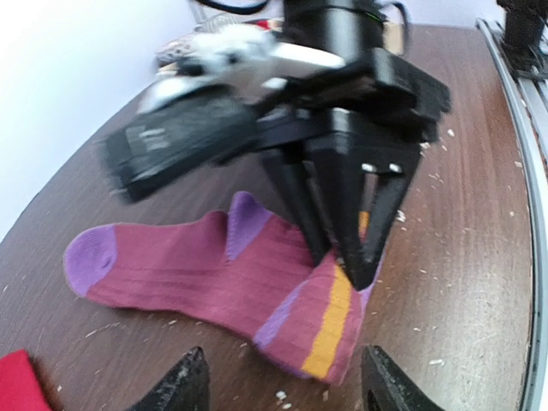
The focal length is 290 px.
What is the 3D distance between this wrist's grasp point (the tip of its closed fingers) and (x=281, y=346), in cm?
1.9

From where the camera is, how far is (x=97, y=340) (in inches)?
7.25

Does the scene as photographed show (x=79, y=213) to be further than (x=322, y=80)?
Yes

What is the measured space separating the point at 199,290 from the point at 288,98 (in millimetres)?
137

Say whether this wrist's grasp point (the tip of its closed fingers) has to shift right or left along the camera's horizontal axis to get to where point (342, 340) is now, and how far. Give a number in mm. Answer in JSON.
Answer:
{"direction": "right", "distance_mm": 26}

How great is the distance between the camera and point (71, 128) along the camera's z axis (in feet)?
1.567

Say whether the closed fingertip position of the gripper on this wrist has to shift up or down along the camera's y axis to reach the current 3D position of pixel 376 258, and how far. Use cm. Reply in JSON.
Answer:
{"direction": "up", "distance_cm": 3.0}

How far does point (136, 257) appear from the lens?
22.2cm

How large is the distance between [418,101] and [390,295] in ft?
0.352

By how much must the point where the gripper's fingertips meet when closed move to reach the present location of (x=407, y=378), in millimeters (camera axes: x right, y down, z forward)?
(35, -5, -25)

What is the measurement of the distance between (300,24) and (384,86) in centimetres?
6.2

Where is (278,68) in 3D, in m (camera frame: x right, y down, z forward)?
(-0.001, -0.052, 0.093)

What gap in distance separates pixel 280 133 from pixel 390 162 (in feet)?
0.173

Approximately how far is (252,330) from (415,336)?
0.093m

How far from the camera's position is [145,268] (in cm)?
21.2

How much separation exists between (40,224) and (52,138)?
0.723 ft

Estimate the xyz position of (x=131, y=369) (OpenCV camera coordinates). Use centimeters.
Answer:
(-10.5, 10.8, 16.2)

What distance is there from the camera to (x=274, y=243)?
19.5cm

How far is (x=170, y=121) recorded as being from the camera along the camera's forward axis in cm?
7.6

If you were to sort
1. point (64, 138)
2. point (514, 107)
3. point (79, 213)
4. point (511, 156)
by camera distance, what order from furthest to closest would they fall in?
point (64, 138) → point (79, 213) → point (514, 107) → point (511, 156)

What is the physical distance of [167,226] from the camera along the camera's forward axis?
23.8 centimetres

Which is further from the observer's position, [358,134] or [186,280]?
[186,280]

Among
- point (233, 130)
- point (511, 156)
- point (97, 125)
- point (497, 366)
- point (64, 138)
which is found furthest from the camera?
point (97, 125)

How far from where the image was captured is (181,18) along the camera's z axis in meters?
0.655

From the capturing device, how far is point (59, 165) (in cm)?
46.8

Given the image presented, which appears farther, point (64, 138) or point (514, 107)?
point (64, 138)

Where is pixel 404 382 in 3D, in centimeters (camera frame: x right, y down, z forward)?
(3.4, 4.7, 6.6)
